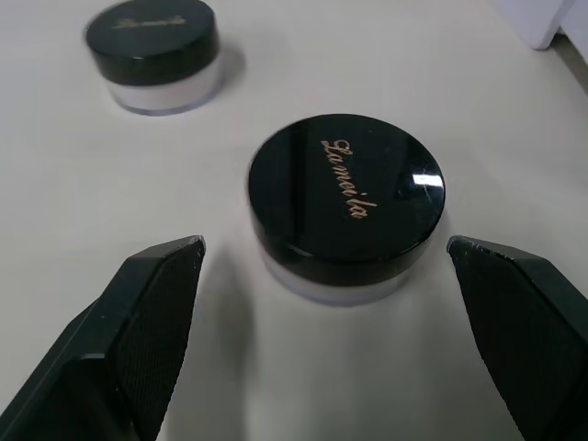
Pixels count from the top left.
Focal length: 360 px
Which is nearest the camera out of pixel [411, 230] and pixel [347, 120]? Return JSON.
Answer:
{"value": "pixel [411, 230]"}
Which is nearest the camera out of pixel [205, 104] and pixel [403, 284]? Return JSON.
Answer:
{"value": "pixel [403, 284]"}
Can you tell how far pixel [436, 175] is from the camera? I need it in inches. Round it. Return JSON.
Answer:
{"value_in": 4}
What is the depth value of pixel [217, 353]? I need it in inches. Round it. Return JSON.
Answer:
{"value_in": 4}
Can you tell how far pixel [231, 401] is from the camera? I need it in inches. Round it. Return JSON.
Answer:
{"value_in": 4}
